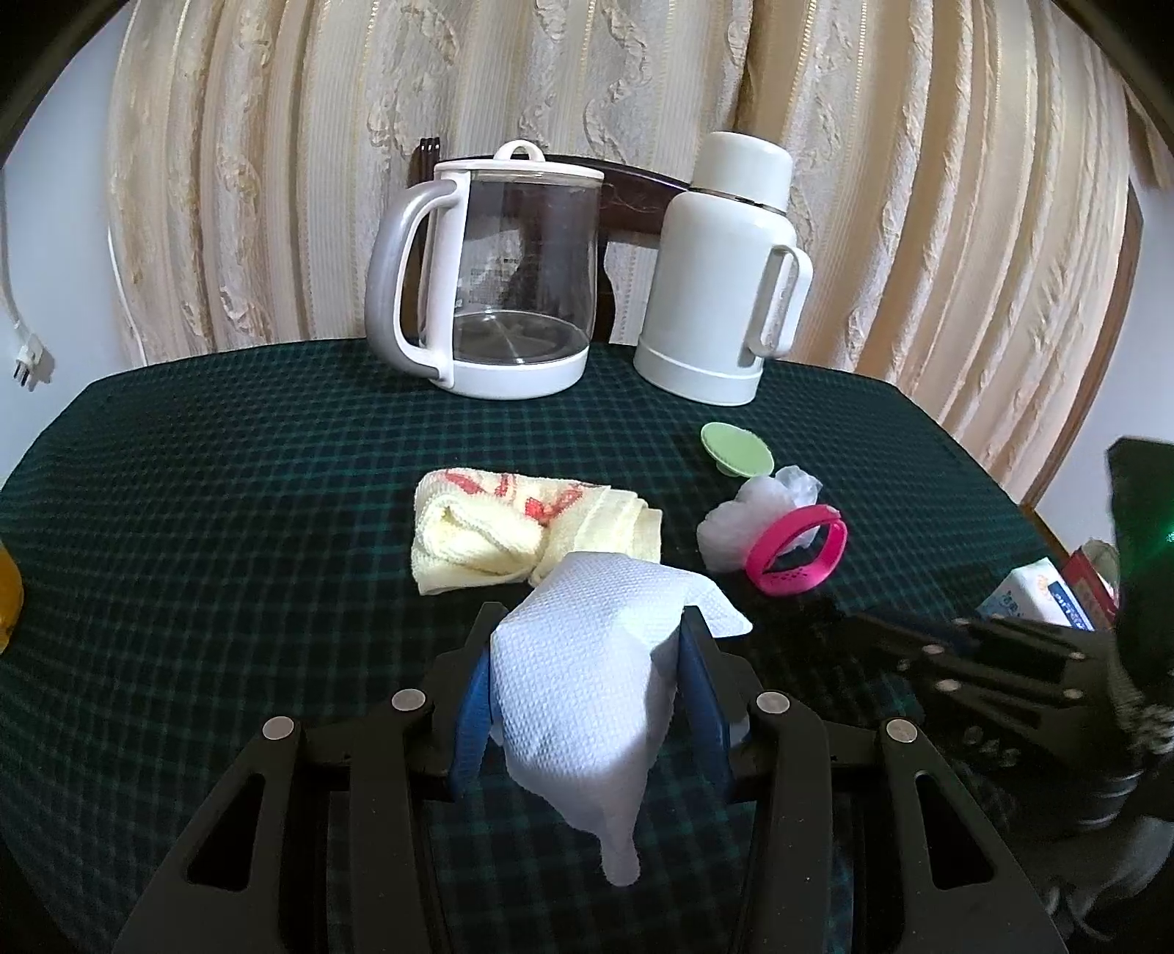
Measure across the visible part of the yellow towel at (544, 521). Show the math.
True span ≈ 11.1 cm
Edges: (414, 533), (659, 511)
Span in pixels = sqrt((659 - 414)^2 + (533 - 511)^2) = 246 px
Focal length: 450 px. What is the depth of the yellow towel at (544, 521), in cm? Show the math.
Distance = focal length * true span / span in pixels = 450 * 11.1 / 246 = 20.3 cm
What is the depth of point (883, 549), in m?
0.269
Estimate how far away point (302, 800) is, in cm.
5.1
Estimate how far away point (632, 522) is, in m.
0.197
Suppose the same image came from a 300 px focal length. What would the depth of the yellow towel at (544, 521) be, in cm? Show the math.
Distance = focal length * true span / span in pixels = 300 * 11.1 / 246 = 13.5 cm
